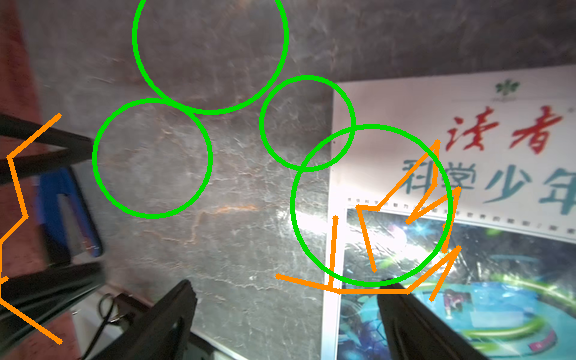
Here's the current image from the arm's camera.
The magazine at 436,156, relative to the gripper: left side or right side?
right
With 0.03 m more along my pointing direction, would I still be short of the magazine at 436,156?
Yes.
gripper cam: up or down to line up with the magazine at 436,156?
up
